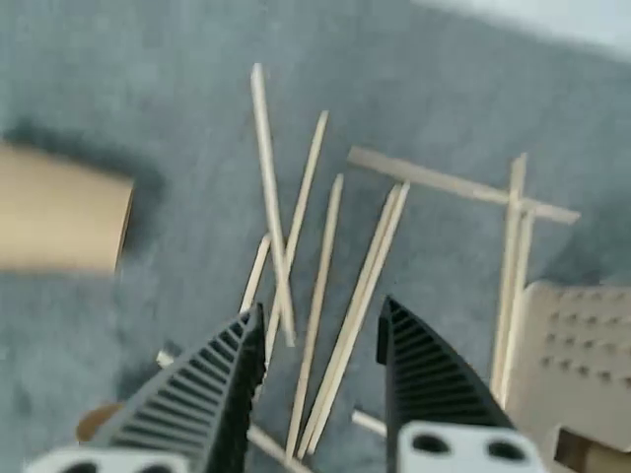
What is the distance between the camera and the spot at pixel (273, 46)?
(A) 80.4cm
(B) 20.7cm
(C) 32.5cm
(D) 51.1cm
C
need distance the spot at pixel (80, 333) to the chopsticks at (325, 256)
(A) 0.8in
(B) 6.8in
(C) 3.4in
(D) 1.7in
B
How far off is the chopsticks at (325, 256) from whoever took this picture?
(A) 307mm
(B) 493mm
A
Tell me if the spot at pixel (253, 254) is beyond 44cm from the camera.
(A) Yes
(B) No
B
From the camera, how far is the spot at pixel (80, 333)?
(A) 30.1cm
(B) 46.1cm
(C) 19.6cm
A
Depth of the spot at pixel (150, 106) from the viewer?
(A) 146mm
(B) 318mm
B
